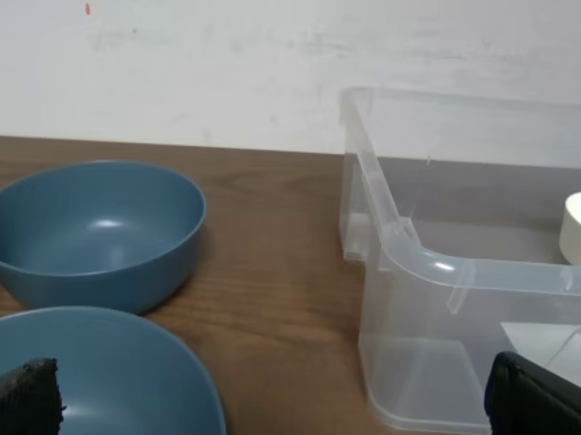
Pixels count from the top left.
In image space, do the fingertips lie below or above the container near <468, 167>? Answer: below
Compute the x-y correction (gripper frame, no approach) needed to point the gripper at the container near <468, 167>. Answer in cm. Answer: 20.1 centimetres to the right; 7.3 centimetres down
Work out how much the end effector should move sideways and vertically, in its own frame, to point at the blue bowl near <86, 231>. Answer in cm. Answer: 16.1 centimetres to the left; 11.3 centimetres down
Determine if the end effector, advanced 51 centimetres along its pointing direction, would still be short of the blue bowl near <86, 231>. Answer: no
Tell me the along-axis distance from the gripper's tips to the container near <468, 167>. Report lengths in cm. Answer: approximately 34.8 centimetres
